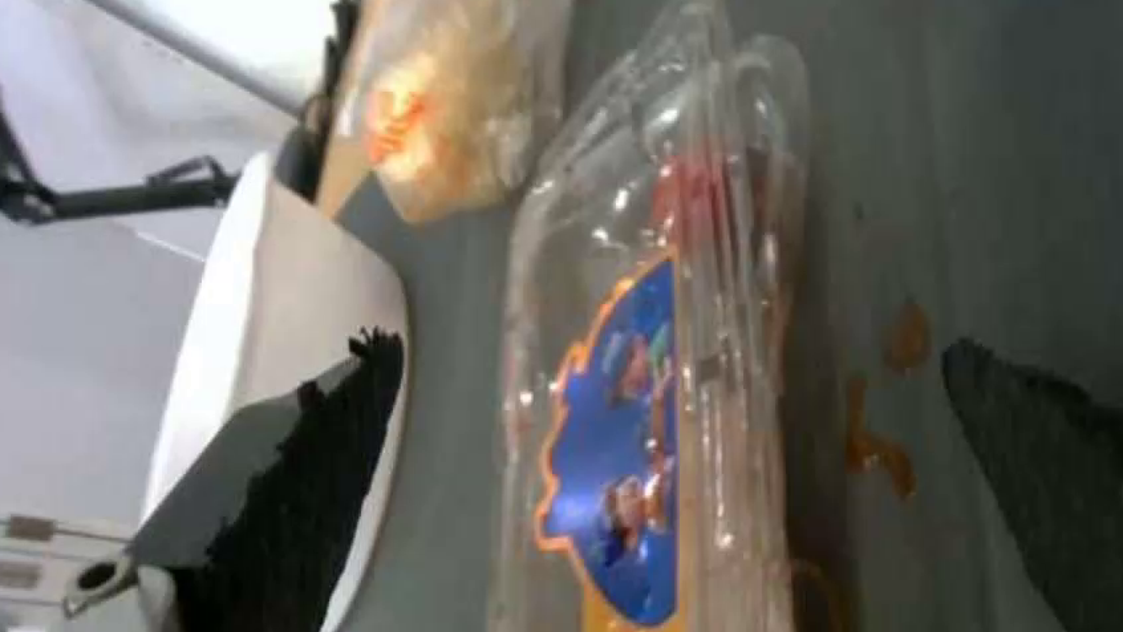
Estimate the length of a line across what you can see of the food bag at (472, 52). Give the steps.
Actual span ~ 7.9 cm
Edge pixels: (377, 19), (562, 84)
Span in the image = sqrt((562 - 377)**2 + (84 - 19)**2) = 196 px
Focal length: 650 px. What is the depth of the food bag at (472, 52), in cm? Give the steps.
Distance from the camera = focal length * actual span / span in the image = 650 * 7.9 / 196 = 26.2 cm
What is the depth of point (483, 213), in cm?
33.2
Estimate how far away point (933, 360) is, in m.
0.14
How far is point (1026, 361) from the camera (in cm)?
12.9
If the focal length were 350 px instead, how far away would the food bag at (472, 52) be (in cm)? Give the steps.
Distance from the camera = focal length * actual span / span in the image = 350 * 7.9 / 196 = 14.1 cm
